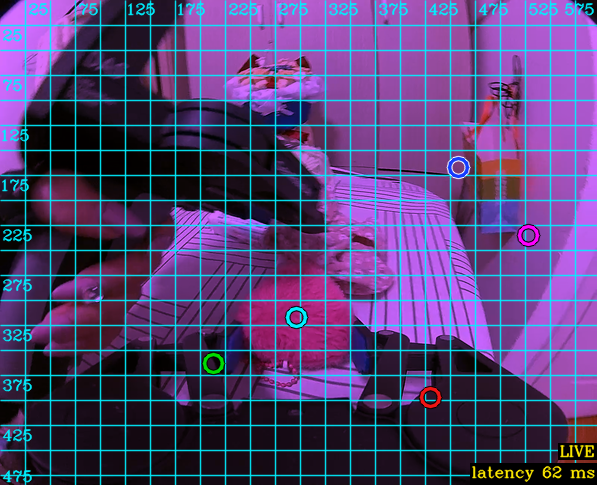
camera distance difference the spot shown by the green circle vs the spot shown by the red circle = 2.4 centimetres
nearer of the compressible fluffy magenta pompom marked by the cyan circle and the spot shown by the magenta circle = The compressible fluffy magenta pompom marked by the cyan circle
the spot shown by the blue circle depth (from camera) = 86.9 centimetres
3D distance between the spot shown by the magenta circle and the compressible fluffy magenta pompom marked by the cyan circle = 60.4 centimetres
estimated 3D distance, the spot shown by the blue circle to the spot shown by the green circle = 108.0 centimetres
